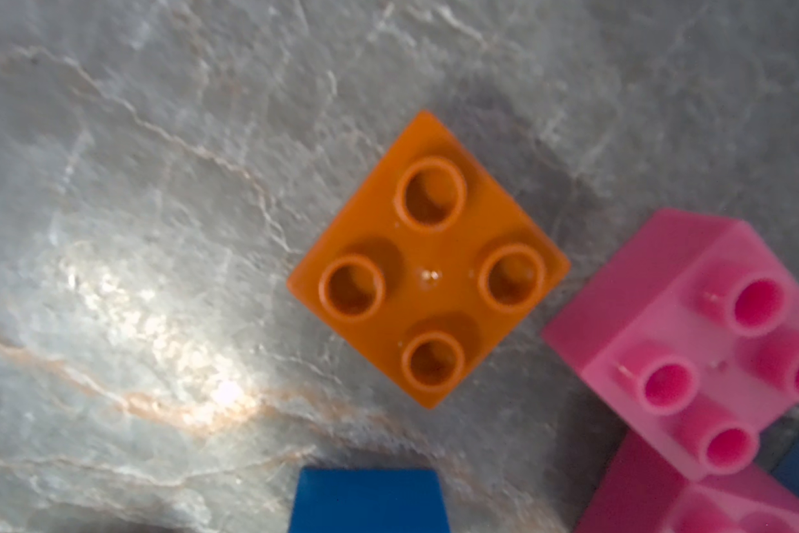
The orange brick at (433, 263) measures 3 cm across.
